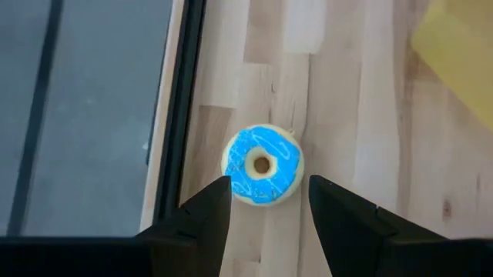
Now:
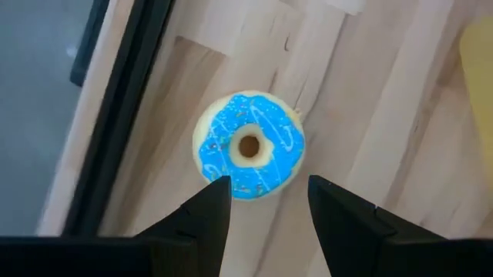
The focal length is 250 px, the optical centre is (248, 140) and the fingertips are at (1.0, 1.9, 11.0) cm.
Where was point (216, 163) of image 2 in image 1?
[238, 180]
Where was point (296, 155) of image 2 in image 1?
[294, 161]
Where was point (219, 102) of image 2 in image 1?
[232, 138]
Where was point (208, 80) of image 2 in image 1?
[225, 128]
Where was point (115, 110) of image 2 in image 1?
[168, 163]
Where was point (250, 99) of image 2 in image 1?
[251, 130]
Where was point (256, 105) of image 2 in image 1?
[256, 133]
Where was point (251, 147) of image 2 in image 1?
[265, 166]
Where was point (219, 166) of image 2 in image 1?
[240, 182]
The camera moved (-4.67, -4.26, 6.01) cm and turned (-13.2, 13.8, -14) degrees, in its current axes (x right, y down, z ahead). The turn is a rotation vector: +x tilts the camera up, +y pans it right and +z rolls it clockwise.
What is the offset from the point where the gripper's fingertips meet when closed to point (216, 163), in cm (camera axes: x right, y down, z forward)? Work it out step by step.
In image 1: (238, 180)
Lens distortion: small
Without the rotation = (238, 180) rotated by (13.2, -13.8, 14) degrees = (174, 111)
Disparity in y = 111 - 163 = -52 px
Pixels from centre = 111 - 140 = -29 px
Depth = (focal length * move down - pixels from centre * move ahead) / disparity = (250 * (-4.26) - (-29) * 6.01) / (-52) = (-1065 - (-174.29)) / (-52) = -890.71 / (-52) = 17.1 cm
Right of the camera = (x - centre x) * depth / focal length = (216 - 248) * 17.1 / 250 = -2.2 cm
Down from the camera = (y - centre y) * depth / focal length = (163 - 140) * 17.1 / 250 = 1.6 cm
Offset = (right, down, depth) - fingertips = (-2.2, 1.6, 17.1) - (1.0, 1.9, 11.0) = (-3.2, -0.3, 6.1) cm
Between the fingers? no
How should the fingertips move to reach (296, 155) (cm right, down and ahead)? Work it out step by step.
In image 1: (294, 161)
Lens distortion: small
Without the rotation = (294, 161) rotated by (13.2, -13.8, 14) degrees = (234, 107)
Disparity in x = 234 - 296 = -62 px
Pixels from centre = 234 - 248 = -14 px
Depth = (focal length * move right - pixels from centre * move ahead) / disparity = (250 * (-4.67) - (-14) * 6.01) / (-62) = (-1167.5 - (-84.14)) / (-62) = -1083.36 / (-62) = 17.5 cm
Right of the camera = (x - centre x) * depth / focal length = (296 - 248) * 17.5 / 250 = 3.4 cm
Down from the camera = (y - centre y) * depth / focal length = (155 - 140) * 17.5 / 250 = 1.1 cm
Offset = (right, down, depth) - fingertips = (3.4, 1.1, 17.5) - (1.0, 1.9, 11.0) = (2.4, -0.8, 6.5) cm
Between the fingers? no
